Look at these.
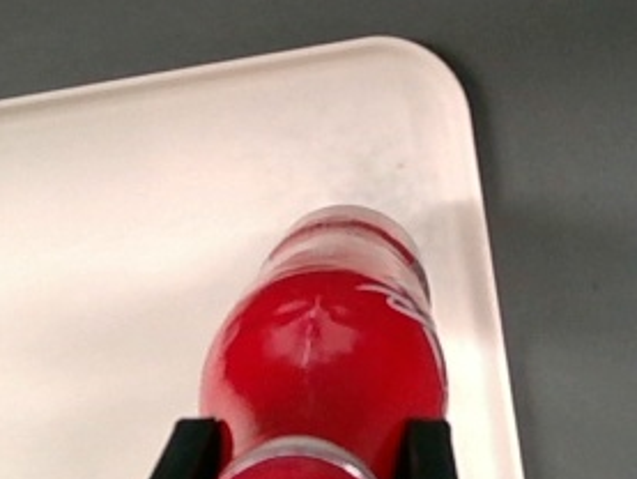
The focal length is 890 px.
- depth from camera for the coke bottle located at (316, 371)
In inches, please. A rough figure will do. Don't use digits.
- Six inches
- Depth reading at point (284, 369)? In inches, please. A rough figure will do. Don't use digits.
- Six inches
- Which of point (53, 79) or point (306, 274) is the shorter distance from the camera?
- Point (306, 274)
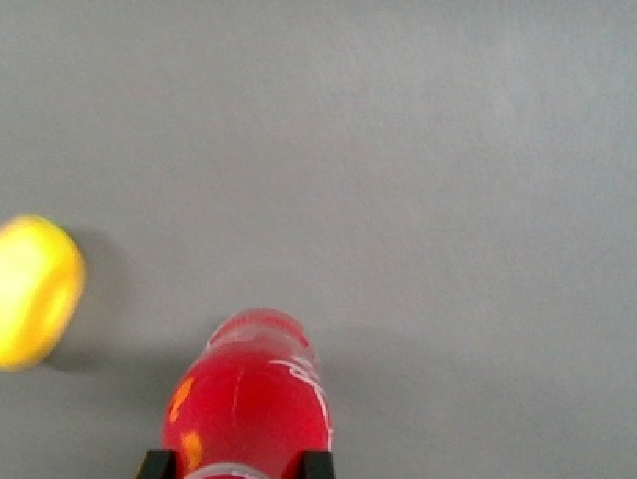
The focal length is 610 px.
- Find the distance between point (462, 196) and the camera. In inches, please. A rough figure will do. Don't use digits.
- Thirteen inches
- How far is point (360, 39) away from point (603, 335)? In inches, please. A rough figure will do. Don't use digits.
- Eight inches
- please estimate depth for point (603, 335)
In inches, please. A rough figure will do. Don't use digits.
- Thirteen inches
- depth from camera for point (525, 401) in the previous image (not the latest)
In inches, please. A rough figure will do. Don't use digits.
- Fourteen inches
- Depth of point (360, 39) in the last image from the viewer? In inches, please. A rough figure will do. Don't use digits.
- Thirteen inches
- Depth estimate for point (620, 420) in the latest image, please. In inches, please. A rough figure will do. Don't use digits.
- Fourteen inches
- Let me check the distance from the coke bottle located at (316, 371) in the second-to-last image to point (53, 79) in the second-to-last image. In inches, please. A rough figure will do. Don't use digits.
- Ten inches
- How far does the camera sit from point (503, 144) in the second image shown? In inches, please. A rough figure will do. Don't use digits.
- Thirteen inches
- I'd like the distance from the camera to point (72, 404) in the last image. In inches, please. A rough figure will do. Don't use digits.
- Thirteen inches
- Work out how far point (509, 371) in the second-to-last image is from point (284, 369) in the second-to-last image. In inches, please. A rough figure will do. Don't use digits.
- Eight inches
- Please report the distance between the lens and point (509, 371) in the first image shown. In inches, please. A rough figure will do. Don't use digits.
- Fourteen inches
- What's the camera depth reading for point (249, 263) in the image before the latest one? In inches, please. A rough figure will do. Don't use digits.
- Fourteen inches
